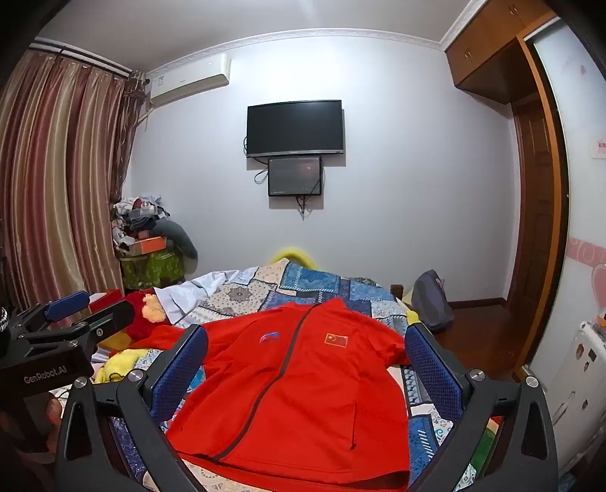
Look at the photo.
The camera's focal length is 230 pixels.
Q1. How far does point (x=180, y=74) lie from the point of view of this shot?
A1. 1.41 meters

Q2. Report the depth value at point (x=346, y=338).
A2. 0.60 meters

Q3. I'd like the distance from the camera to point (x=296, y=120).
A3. 1.53 meters

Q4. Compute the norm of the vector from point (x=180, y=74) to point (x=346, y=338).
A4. 2.39 meters

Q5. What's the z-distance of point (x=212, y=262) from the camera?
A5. 1.93 meters

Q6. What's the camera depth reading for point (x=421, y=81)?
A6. 1.39 meters

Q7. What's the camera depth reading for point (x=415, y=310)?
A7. 1.59 meters

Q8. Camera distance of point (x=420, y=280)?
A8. 1.66 meters

